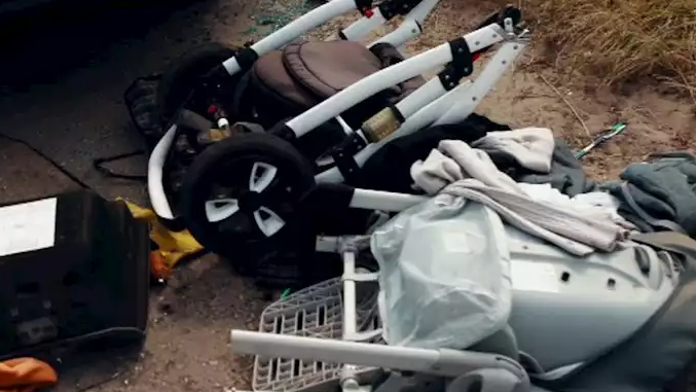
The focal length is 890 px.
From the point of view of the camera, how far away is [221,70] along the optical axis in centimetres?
305

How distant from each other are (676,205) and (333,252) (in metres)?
1.00

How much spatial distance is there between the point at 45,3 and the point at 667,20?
241 cm

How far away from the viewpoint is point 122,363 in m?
2.53

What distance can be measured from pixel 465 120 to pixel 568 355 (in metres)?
0.88

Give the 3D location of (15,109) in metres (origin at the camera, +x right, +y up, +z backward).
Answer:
(-1.36, 0.35, -3.61)

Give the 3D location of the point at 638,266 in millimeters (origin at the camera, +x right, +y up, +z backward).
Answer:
(736, -177, -2296)

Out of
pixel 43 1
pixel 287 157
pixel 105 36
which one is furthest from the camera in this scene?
pixel 105 36

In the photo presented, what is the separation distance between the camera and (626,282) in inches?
88.6

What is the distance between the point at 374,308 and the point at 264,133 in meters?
0.61

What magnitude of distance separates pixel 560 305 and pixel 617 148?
1.17 meters

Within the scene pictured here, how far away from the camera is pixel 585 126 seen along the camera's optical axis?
330cm

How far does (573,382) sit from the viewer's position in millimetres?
2241

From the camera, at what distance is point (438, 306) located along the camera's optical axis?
2.18 meters

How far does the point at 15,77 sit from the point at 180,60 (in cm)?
105

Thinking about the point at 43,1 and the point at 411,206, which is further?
the point at 43,1

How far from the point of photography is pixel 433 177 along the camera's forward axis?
2.54 meters

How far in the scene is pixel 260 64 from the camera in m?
2.94

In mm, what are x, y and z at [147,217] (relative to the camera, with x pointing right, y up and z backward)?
(-665, -70, -2964)

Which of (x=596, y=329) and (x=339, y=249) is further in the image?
(x=339, y=249)

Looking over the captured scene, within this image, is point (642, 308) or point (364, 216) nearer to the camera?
point (642, 308)

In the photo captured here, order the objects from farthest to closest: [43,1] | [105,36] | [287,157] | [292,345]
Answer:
[105,36]
[43,1]
[287,157]
[292,345]

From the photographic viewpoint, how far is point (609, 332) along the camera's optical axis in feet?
7.23
